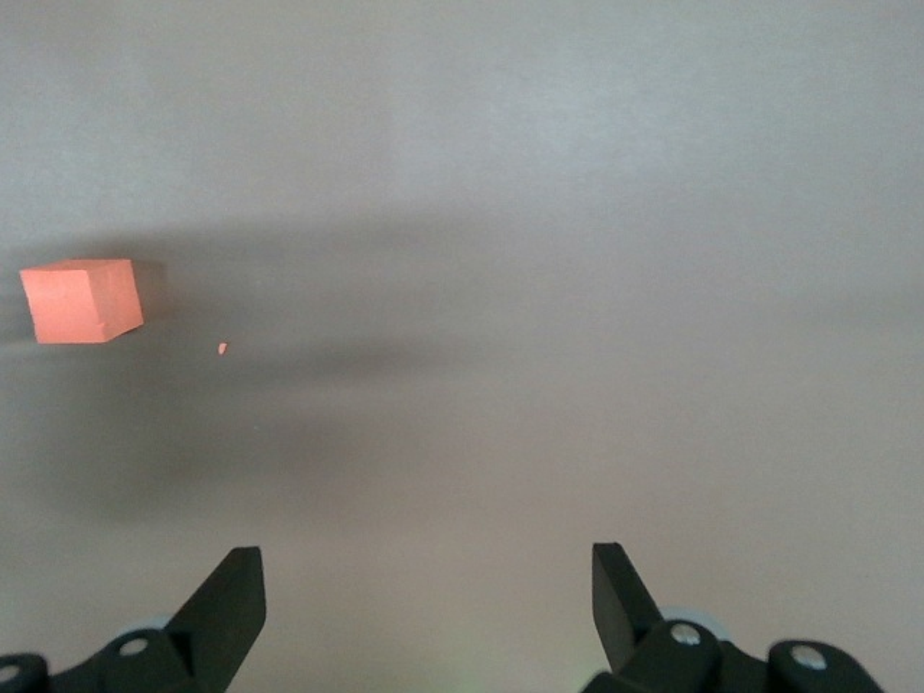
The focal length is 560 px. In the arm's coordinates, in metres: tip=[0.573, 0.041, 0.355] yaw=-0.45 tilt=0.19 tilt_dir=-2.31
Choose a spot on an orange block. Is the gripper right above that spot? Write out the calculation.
Orange block: at (84, 302)
Going straight down, the gripper lands at: (470, 297)
Error right in the picture ≈ -0.316 m
Error up in the picture ≈ 0.012 m
Picture right, in the arm's axes = (cos(yaw), sin(yaw)) = (cos(-0.45), sin(-0.45)) = (0.900, -0.435)
Picture up, in the arm's axes = (-sin(yaw), cos(yaw)) = (0.435, 0.900)
Move = error right × picture right + error up × picture up = -0.316 × (0.900, -0.435) + 0.012 × (0.435, 0.900) = (-0.279, 0.148) m
Target = tip + move = (0.573, 0.041) + (-0.279, 0.148) = (0.294, 0.189) m
Distance to move = √((-0.279)² + 0.148²) = 0.316 m
Lined up (within 0.02 m)? 0.316 ≥ 0.02, so no
